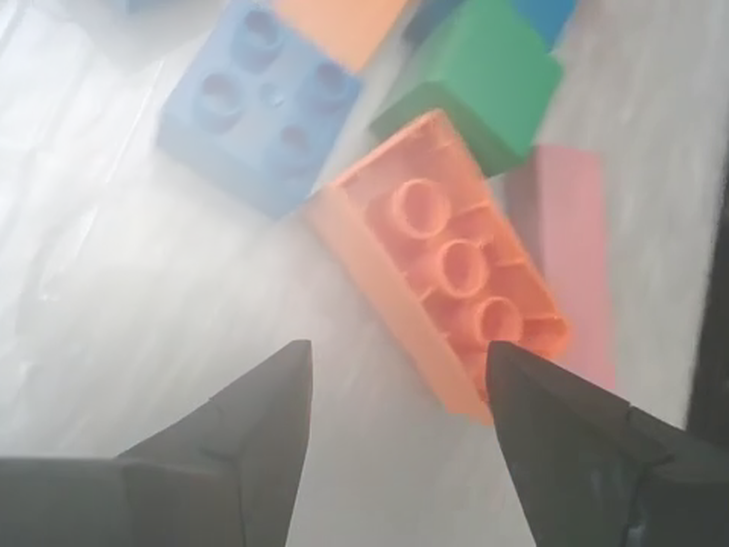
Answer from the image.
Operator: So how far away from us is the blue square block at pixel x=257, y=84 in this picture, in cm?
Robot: 9.7 cm.
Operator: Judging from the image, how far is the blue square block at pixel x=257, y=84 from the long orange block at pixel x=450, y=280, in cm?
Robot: 5.9 cm.
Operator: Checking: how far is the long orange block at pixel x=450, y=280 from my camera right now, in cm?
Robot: 11.3 cm.
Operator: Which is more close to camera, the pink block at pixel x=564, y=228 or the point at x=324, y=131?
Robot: The point at x=324, y=131.
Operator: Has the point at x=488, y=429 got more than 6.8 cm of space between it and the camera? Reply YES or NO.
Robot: YES.
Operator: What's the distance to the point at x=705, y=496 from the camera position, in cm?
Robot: 4.8 cm.
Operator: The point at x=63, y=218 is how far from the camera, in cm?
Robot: 9.5 cm.
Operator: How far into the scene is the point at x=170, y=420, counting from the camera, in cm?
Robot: 10.1 cm.
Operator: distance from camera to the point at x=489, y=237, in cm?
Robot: 11.5 cm.
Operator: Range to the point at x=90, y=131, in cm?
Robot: 9.9 cm.
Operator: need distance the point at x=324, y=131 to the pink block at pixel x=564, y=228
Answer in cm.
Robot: 7.5 cm.
